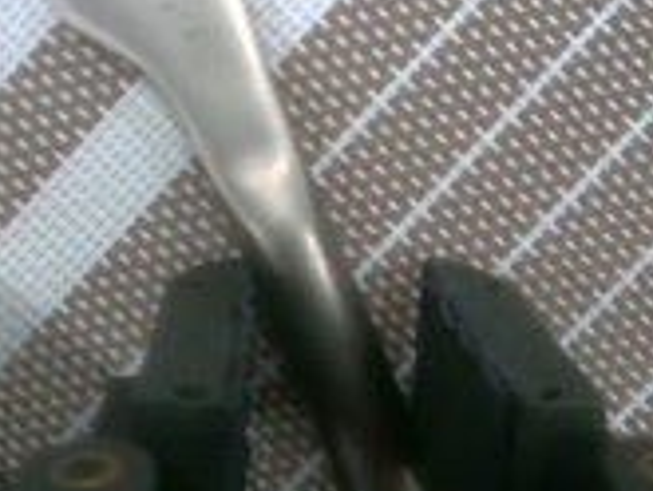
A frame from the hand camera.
**Can you tell how far the point at x=599, y=366 is from the camera in cm?**
11.8cm

**Relative to the camera, is the point at x=120, y=437 nearer than the knife seen at x=211, y=93? Yes or no?**
yes

**Depth of the point at x=231, y=188 from the viewer in cm?**
10.4cm

**Which is at less depth: the point at x=354, y=172 or the point at x=310, y=302?**
the point at x=310, y=302

